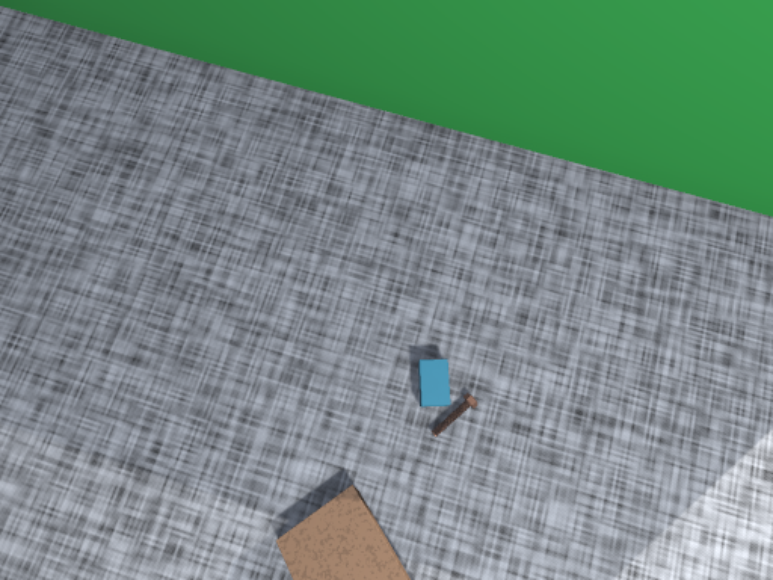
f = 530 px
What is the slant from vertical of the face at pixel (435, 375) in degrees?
90
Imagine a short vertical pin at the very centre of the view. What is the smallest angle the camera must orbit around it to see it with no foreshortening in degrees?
75
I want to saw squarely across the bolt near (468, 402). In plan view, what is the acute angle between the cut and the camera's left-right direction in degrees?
49
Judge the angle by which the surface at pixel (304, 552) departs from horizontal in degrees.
24
